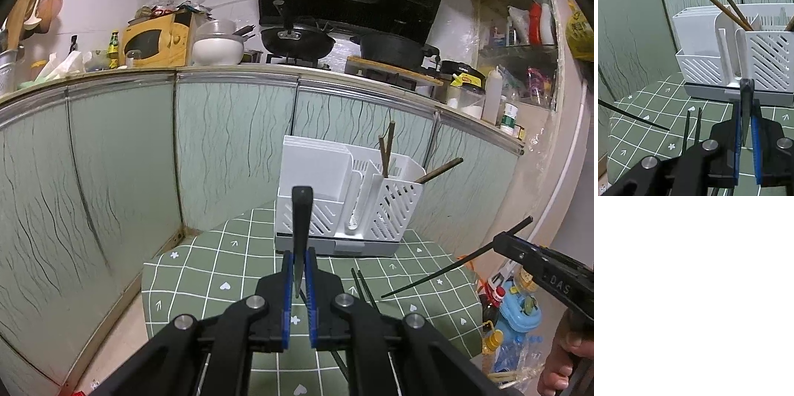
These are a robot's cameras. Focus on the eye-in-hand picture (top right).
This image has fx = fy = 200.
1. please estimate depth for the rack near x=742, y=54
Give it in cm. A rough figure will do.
~32 cm.
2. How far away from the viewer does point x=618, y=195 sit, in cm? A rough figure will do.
~6 cm.
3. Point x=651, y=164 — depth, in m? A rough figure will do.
~0.08 m.
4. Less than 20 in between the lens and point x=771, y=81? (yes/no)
Yes.
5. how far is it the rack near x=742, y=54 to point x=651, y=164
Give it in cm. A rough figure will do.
~28 cm.
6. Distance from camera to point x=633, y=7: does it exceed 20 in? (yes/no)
Yes.
